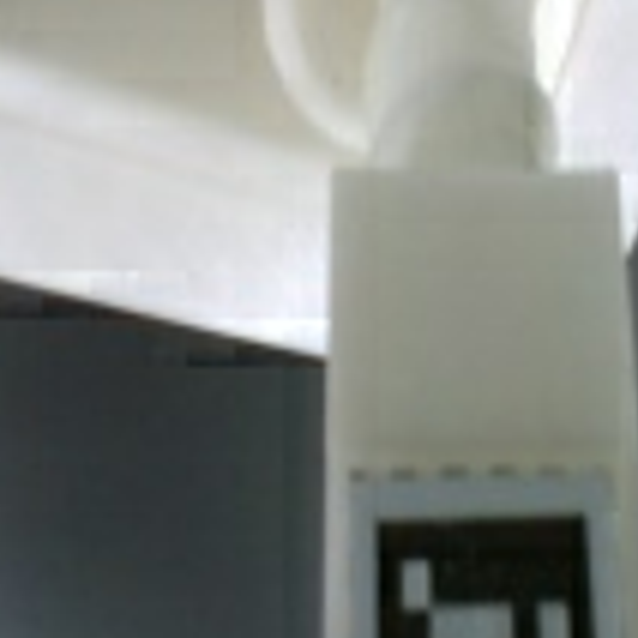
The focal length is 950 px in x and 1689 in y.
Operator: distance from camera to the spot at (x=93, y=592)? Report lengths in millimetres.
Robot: Roughly 253 millimetres.
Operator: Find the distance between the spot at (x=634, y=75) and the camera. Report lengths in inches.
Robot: About 5.2 inches from the camera.
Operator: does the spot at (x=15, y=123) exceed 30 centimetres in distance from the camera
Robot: No.
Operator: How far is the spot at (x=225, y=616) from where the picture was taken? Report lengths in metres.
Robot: Maybe 0.260 metres.
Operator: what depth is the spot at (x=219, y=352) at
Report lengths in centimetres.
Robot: That's 20.8 centimetres.
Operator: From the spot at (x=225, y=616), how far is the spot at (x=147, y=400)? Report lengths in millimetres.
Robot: Approximately 58 millimetres.
